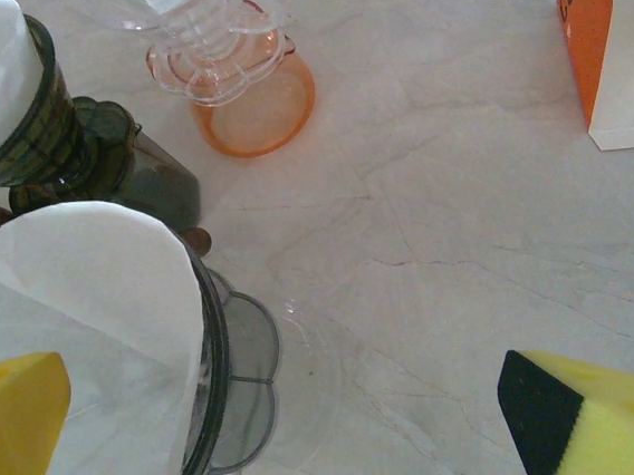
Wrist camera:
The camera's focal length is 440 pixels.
right shift needed to reach the smoky grey dripper located at x=218, y=375? Answer: nope
On the wrist camera, does the arm need to shift up or down to be pointed dead at the orange filter box located at x=604, y=41? Answer: up
Is the orange filter box located at x=604, y=41 to the gripper's left or to its right? Answer: right
Advance the TCP 0.06m along its approach direction: would it remain short of the dark green dripper located at x=60, y=153? Answer: yep
Figure out whether the dark green dripper located at x=60, y=153 lies left or right of the hand. Answer: left
How far should the fingers shift up or down, in the wrist frame, to be in line with the smoky grey dripper located at x=218, y=375 in m? Positive means down. Answer: 0.018
